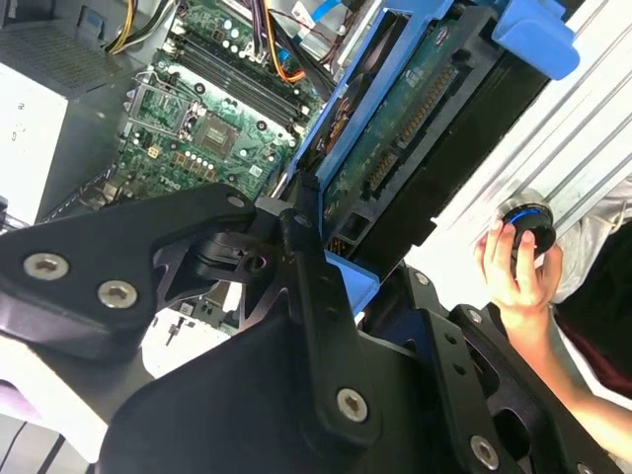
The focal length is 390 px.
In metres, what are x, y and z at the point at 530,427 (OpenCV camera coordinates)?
(0.050, 0.044, 0.090)

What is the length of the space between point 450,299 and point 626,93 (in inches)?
12.88

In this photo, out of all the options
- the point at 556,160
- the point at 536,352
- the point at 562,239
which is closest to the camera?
the point at 556,160

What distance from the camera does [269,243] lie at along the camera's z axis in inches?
4.45

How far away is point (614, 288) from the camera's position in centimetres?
75.3

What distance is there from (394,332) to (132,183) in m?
0.442

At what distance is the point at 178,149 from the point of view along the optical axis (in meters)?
0.449

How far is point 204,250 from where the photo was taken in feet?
0.337

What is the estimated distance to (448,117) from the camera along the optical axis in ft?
0.323

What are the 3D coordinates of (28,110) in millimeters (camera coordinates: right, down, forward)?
(-214, -94, 290)

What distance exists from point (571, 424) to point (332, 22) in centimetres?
33.7

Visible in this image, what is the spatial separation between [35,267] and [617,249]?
92.3cm

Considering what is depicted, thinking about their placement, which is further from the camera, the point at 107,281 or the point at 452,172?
the point at 452,172

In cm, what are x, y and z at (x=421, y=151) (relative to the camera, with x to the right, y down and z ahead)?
(2.8, -2.2, 10.4)

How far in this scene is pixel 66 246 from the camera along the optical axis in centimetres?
7.0

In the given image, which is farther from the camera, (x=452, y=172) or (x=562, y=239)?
(x=562, y=239)

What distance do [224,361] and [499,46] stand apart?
0.091m

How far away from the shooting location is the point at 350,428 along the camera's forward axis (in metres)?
0.059

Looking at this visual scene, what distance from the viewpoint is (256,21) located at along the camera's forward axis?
333 mm

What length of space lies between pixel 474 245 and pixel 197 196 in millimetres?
497

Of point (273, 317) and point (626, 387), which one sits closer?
point (273, 317)

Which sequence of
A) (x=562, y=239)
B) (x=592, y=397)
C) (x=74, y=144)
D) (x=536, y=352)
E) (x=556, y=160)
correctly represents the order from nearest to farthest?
(x=74, y=144), (x=556, y=160), (x=536, y=352), (x=592, y=397), (x=562, y=239)

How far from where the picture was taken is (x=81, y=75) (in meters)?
0.323
